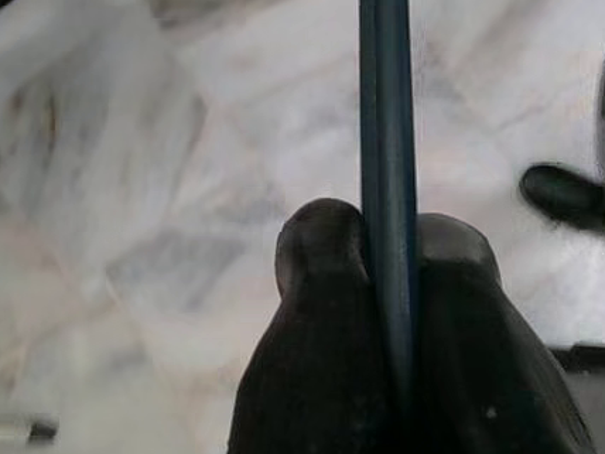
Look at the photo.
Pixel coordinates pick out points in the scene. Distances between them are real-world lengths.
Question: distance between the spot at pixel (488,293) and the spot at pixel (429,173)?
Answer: 66.7 centimeters

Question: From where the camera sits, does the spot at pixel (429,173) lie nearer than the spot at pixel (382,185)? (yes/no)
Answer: no

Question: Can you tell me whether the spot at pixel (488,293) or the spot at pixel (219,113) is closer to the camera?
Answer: the spot at pixel (488,293)

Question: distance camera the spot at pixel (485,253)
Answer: 7.8 centimeters

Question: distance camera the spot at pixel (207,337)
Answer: 75.9 centimeters

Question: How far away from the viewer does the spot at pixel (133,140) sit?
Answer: 82.8 centimeters

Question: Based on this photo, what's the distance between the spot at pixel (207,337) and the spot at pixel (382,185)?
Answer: 71.0 centimeters

